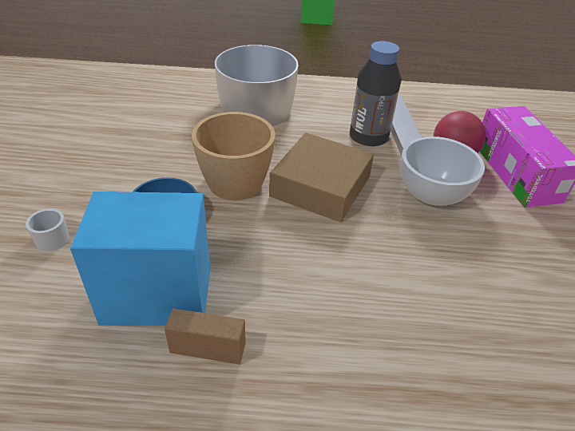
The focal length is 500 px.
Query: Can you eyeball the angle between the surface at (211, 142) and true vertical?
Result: 10 deg
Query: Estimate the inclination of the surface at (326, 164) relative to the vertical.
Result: 90 deg
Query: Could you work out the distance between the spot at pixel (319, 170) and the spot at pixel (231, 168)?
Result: 9.1 cm
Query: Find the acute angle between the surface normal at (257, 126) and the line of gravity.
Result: 86 deg
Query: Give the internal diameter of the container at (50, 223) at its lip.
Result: 2.7 cm
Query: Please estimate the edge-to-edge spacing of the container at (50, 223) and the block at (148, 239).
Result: 5.9 cm
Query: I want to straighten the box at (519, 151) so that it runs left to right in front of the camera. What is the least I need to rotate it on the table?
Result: 79 deg
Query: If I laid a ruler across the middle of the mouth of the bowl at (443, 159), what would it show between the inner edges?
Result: 7.5 cm
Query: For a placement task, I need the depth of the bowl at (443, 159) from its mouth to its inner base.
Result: 3.9 cm
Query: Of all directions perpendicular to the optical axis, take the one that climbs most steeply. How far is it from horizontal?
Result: 47 deg
